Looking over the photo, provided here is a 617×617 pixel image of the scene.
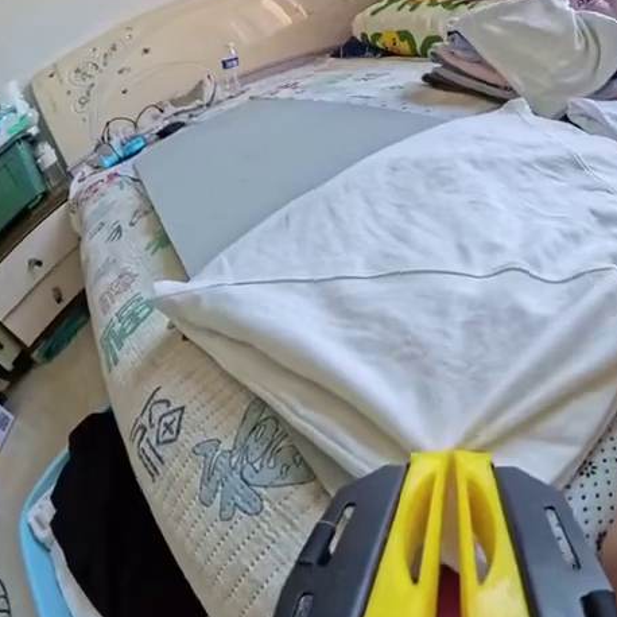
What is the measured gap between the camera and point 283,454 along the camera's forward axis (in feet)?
0.74

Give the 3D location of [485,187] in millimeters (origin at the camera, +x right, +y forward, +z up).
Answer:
(160, 348, 128)

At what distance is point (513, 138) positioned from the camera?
0.42m

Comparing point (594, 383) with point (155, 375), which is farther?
point (155, 375)

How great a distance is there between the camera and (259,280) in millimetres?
321

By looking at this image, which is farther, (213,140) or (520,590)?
(213,140)

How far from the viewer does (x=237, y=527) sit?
0.21 meters

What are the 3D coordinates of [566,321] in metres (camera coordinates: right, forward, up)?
(0.154, 0.198, 0.002)

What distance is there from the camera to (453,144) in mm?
432

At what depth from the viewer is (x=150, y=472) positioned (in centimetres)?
29.4

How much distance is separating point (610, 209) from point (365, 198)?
0.23m

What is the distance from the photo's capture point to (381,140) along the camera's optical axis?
585 millimetres

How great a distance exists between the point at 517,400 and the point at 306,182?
43.0cm

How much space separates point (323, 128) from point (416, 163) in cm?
38.8

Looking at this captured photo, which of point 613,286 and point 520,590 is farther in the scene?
point 613,286

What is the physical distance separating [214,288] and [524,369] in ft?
0.81

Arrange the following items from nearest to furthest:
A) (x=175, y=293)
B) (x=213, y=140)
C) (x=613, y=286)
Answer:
1. (x=613, y=286)
2. (x=175, y=293)
3. (x=213, y=140)

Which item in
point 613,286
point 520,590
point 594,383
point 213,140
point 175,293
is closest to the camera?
point 520,590

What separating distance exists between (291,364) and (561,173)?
34.9cm

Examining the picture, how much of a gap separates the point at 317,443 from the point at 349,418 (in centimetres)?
2.5

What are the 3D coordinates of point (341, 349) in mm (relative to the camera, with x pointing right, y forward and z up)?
(20, 232, -25)

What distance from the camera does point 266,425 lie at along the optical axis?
0.821ft

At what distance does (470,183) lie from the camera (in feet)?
1.17
